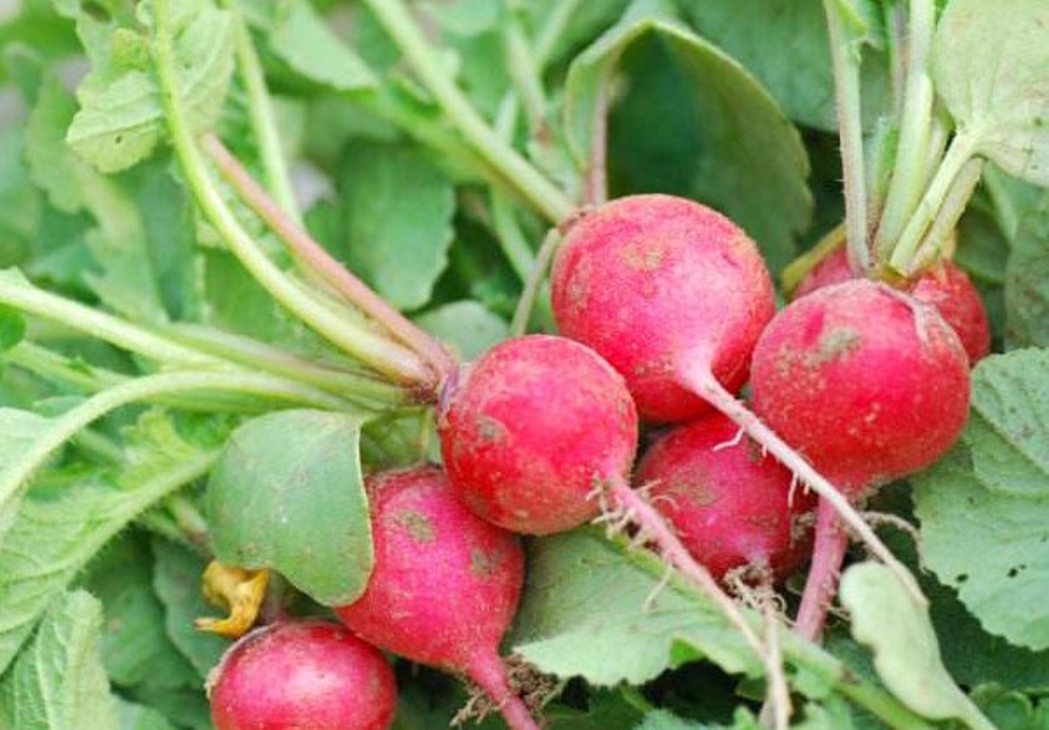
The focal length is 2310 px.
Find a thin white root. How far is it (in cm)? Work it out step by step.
Position in the image: (798, 471)
Edges: (692, 368), (927, 601)
Size in the image = √((927 − 692)² + (601 − 368)²) = 331 px
Real size ≈ 4.4 cm
Distance from the camera = focal length × real size / size in the image = 2310 × 4.4 / 331 = 30.7 cm
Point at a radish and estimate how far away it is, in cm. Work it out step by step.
Position in the image: (680, 321)
Edges: (589, 213), (917, 596)
Size in the image = √((917 − 589)² + (596 − 213)²) = 504 px
Real size ≈ 7.1 cm
Distance from the camera = focal length × real size / size in the image = 2310 × 7.1 / 504 = 32.5 cm
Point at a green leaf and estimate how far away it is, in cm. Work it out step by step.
Position in the image: (615, 614)
Edges: (525, 591), (757, 659)
Size in the image = √((757 − 525)² + (659 − 591)²) = 242 px
Real size ≈ 3.2 cm
Distance from the camera = focal length × real size / size in the image = 2310 × 3.2 / 242 = 30.5 cm
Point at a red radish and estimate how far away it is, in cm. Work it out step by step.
Position in the image: (859, 399)
Edges: (814, 636), (880, 284)
Size in the image = √((880 − 814)² + (636 − 284)²) = 358 px
Real size ≈ 4.8 cm
Distance from the camera = focal length × real size / size in the image = 2310 × 4.8 / 358 = 31.0 cm
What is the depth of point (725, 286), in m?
0.322
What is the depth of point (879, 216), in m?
0.326
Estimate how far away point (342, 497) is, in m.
0.317
